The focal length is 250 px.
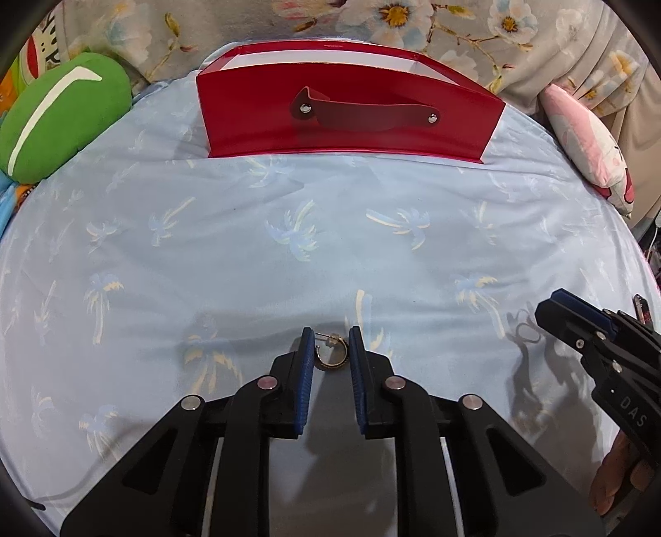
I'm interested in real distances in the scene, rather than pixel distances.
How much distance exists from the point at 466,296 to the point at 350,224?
0.094 m

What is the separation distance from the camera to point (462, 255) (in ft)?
0.561

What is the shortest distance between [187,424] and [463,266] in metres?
0.181

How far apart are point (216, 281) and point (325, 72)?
185 millimetres

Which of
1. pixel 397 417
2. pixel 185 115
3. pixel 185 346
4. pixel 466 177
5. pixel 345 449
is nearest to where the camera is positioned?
pixel 397 417

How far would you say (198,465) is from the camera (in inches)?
1.81

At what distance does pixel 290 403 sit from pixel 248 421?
0.054 feet

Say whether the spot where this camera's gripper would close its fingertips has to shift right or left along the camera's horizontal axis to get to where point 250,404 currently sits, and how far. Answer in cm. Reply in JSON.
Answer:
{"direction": "left", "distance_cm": 2.4}

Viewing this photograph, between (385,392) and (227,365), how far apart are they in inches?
3.27

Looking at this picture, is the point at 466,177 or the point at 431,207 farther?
the point at 466,177

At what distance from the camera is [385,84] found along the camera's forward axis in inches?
7.12

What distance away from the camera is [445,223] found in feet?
0.618

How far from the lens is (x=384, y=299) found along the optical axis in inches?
5.74

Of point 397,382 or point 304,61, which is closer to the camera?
point 397,382

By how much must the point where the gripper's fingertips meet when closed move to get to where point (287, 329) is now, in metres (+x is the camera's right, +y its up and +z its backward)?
(-0.023, 0.002, -0.001)

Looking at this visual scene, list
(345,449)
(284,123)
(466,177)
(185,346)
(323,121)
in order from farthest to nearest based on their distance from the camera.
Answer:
(466,177) → (284,123) → (323,121) → (185,346) → (345,449)

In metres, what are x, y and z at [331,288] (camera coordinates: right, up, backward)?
(0.001, -0.012, -0.147)

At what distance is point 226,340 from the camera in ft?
0.407

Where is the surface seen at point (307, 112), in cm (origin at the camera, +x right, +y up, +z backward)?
(-2.1, 14.0, -19.8)

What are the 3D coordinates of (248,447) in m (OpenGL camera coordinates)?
(-0.020, -0.044, -0.049)

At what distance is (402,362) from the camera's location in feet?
0.411

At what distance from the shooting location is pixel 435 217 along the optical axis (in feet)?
0.625

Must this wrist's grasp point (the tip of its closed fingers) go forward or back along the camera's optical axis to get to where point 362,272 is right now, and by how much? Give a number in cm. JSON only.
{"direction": "forward", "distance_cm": 2.5}

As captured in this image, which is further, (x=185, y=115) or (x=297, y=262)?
(x=185, y=115)

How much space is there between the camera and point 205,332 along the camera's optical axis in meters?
0.125

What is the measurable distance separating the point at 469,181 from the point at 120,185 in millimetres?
373

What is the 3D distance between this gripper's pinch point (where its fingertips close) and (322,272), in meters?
0.039
